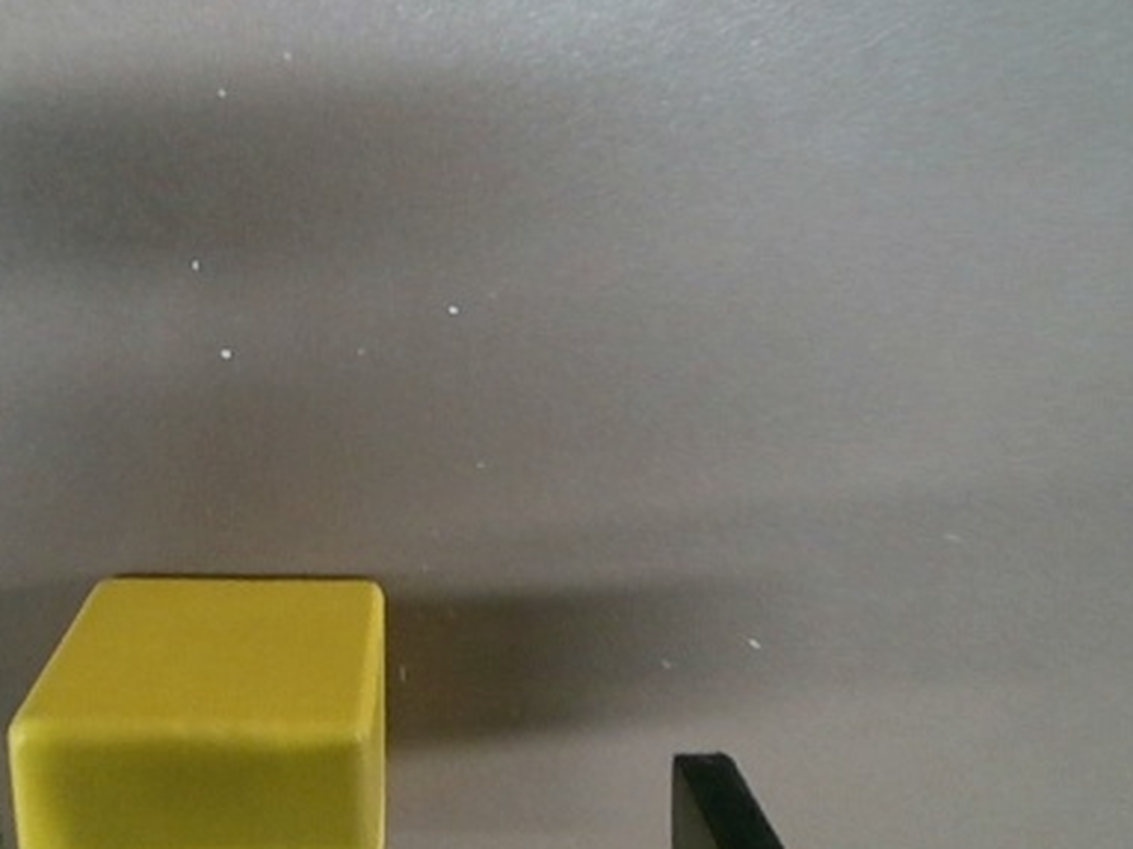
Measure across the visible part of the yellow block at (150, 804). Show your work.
Actual size ≈ 5.4 cm
Endpoints: (16, 804), (383, 804)
Size in the image = 383 - 16 = 367 px
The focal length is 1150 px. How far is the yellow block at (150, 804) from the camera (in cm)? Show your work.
Distance from the camera = focal length * actual size / size in the image = 1150 * 5.4 / 367 = 16.9 cm
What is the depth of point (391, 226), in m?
0.191
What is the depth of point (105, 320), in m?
0.196
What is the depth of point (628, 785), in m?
0.216
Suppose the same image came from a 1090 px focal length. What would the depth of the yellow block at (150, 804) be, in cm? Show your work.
Distance from the camera = focal length * actual size / size in the image = 1090 * 5.4 / 367 = 16.0 cm
